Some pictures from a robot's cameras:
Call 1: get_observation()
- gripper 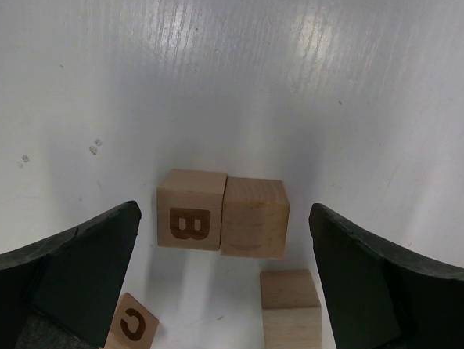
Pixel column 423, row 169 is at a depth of 6.1 in.
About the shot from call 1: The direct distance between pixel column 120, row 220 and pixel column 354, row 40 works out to 5.1 in.
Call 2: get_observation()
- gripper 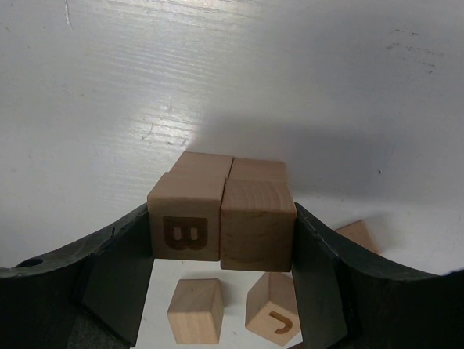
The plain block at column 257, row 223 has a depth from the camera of 4.9 in.
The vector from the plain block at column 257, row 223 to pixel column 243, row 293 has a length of 4.6 in.
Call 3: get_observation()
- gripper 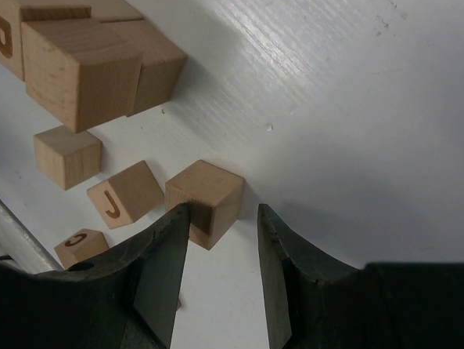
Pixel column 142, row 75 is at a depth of 5.0 in.
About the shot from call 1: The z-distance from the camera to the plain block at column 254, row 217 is 5.4 in.
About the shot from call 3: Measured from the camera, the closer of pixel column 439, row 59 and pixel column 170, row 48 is pixel column 439, row 59.
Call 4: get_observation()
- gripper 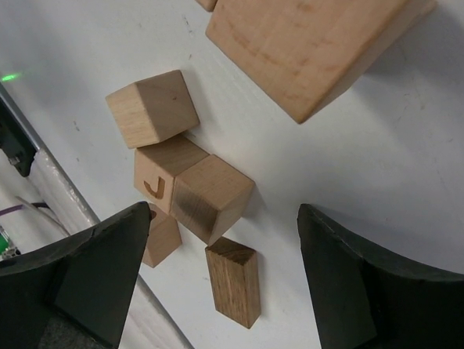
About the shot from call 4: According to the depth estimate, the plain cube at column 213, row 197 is 5.7 in from the camera.
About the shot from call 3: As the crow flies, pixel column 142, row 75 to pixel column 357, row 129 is 3.6 in.
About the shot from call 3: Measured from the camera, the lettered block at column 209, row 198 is 5.7 in away.
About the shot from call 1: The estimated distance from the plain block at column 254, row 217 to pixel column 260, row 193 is 0.5 in.
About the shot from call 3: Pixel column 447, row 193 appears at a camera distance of 4.5 in.
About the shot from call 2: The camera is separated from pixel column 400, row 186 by 6.8 in.
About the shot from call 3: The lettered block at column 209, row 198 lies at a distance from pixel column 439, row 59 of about 4.0 in.
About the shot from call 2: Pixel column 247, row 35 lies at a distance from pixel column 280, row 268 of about 4.4 in.
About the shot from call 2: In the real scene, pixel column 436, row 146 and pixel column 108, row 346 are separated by 6.9 in, point to point.
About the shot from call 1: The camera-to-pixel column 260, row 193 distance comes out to 5.7 in.
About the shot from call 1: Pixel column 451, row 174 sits 6.1 in from the camera.
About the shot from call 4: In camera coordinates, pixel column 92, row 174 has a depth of 11.0 in.
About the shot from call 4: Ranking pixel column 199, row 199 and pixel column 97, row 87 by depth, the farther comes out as pixel column 97, row 87.
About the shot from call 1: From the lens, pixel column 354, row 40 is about 5.4 in away.
